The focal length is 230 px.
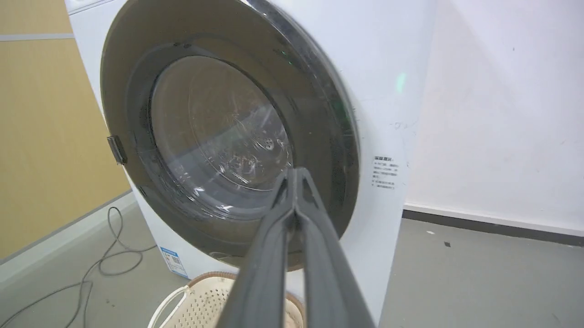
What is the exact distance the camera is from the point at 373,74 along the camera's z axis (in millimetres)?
249

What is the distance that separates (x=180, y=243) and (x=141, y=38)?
485 mm

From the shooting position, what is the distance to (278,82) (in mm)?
255

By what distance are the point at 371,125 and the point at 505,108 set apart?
626mm

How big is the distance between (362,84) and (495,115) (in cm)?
63.7

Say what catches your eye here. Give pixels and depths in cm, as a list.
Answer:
- small printed label [384,171]: 29.2 cm

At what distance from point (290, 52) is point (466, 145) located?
28.42 inches

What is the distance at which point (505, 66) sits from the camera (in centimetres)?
57.8

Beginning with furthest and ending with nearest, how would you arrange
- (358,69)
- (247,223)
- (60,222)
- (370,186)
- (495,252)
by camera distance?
(60,222) > (495,252) > (247,223) > (370,186) > (358,69)

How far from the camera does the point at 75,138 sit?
86.9 centimetres

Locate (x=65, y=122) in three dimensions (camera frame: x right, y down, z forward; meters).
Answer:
(-0.877, -0.154, 0.831)

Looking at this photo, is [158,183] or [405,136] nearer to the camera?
[405,136]

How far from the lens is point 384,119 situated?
0.265m

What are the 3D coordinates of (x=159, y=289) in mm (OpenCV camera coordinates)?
(-412, 396, 683)

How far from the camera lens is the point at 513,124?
625 millimetres

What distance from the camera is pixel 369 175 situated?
302 mm

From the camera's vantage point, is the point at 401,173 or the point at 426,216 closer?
the point at 401,173

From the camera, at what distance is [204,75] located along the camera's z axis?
37.0cm
